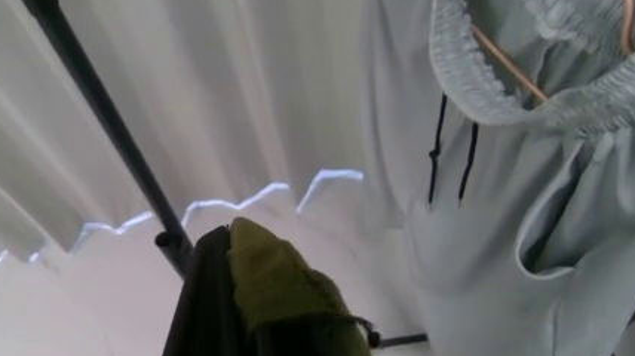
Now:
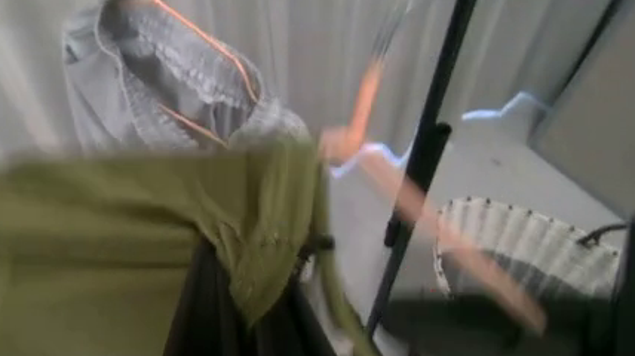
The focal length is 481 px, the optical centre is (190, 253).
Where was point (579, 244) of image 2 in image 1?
out of view
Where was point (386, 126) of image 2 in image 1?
out of view
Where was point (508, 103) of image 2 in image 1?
out of view
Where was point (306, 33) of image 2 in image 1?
out of view
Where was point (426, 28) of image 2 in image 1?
out of view
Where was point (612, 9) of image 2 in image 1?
out of view
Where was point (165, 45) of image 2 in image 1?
out of view
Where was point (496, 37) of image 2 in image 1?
out of view
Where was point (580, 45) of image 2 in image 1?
out of view
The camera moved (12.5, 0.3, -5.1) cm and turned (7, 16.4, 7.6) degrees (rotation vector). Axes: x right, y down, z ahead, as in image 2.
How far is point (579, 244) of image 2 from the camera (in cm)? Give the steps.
In image 1: out of view, so can't triangulate
Depth by eye ≈ 89.0 cm
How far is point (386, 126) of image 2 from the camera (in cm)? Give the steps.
In image 1: out of view, so can't triangulate
Depth by eye ≈ 156.0 cm
